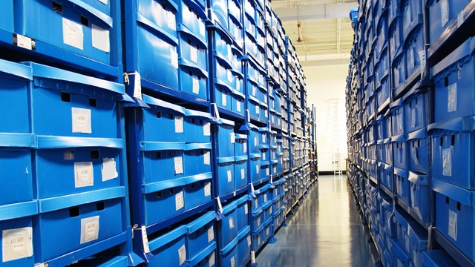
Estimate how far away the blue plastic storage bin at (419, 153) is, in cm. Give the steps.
Edge pixels: (419, 129), (421, 173)
Real size ~ 26.7 cm
Apparent size = sqrt((421 - 419)**2 + (173 - 129)**2) = 44 px
Focal length ~ 360 px
Distance = focal length * real size / apparent size = 360 * 26.7 / 44 = 218.5 cm
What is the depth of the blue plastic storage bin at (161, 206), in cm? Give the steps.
Edge pixels: (144, 210), (184, 200)
Real size ~ 24.7 cm
Apparent size = sqrt((184 - 144)**2 + (210 - 200)**2) = 41 px
Distance = focal length * real size / apparent size = 360 * 24.7 / 41 = 216.9 cm
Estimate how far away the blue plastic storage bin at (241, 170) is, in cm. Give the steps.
Edge pixels: (241, 155), (241, 189)
Real size ~ 36.6 cm
Apparent size = 189 - 155 = 34 px
Distance = focal length * real size / apparent size = 360 * 36.6 / 34 = 387.5 cm
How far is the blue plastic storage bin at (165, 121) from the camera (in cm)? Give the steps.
Edge pixels: (147, 95), (147, 141)
Real size ~ 27.6 cm
Apparent size = 141 - 95 = 46 px
Distance = focal length * real size / apparent size = 360 * 27.6 / 46 = 216.0 cm
